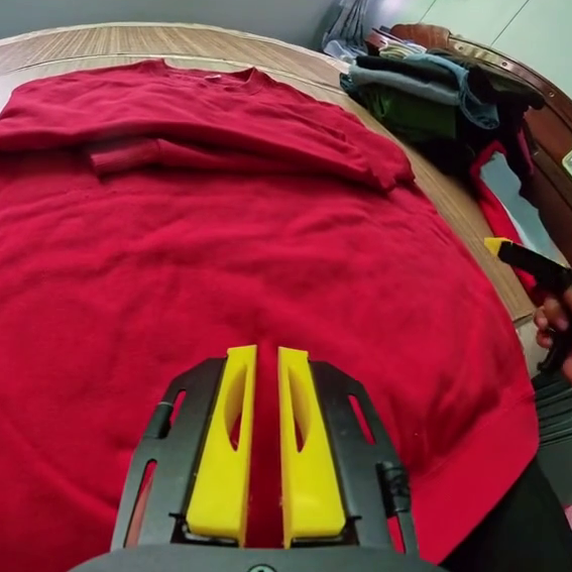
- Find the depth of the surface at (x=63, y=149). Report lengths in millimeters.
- 233 mm
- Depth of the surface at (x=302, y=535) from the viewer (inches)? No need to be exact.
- 2 in
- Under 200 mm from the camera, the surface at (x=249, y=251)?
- no
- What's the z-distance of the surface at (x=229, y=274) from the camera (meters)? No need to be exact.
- 0.22 m
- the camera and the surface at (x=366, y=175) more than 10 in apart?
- yes
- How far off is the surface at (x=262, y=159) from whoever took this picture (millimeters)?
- 331 mm
